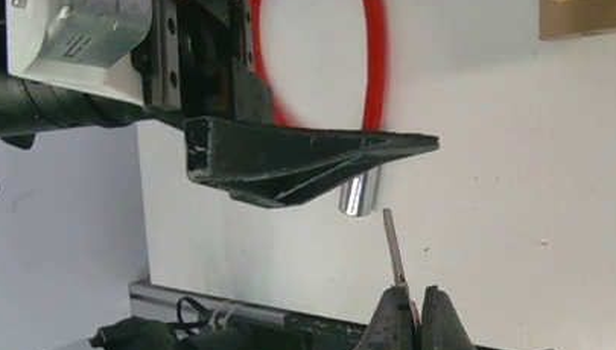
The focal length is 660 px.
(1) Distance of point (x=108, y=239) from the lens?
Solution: roughly 89.4 centimeters
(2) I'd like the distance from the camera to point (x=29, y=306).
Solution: roughly 84.0 centimeters
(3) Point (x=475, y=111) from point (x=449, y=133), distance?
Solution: roughly 2.6 centimeters
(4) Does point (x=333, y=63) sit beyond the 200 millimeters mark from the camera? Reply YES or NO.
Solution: YES
